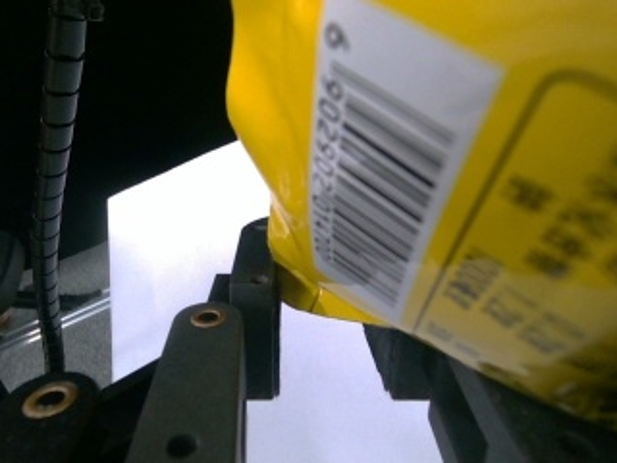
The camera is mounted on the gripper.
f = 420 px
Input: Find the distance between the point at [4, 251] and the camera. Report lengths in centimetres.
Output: 26.8 centimeters
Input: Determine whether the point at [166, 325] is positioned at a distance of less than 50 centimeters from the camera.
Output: yes
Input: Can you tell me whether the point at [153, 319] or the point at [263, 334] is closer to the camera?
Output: the point at [263, 334]
